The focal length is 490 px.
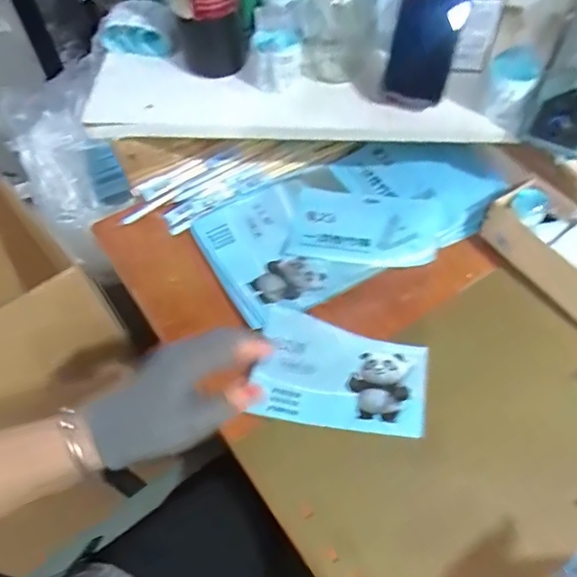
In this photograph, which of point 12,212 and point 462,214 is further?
point 12,212

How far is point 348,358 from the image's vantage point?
0.57 m

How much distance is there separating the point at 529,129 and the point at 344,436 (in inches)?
17.10

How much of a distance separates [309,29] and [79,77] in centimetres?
69.3

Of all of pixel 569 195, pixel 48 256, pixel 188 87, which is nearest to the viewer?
pixel 569 195

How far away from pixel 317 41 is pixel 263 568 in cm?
69.4

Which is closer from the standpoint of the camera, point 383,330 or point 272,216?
point 383,330

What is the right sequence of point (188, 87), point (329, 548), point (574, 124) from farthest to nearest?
point (188, 87) → point (574, 124) → point (329, 548)

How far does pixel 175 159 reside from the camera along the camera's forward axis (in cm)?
72.0

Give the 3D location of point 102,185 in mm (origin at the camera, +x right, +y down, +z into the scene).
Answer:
(-341, -183, 977)

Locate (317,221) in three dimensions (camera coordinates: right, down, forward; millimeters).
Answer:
(43, -86, 679)

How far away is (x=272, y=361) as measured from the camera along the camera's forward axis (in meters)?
0.56

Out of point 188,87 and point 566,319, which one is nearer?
point 566,319

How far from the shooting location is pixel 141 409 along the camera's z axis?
36.8 centimetres

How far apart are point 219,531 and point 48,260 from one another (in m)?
0.49

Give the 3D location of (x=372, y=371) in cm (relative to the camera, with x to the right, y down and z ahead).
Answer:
(10.0, 10.0, 56.0)

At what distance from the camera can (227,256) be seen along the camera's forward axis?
653 millimetres

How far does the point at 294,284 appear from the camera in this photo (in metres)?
0.62

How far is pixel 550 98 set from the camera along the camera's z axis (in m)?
0.56

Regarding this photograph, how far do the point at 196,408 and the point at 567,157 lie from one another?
0.53m

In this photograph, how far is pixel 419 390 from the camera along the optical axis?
534 mm

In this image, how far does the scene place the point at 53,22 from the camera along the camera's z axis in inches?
66.37
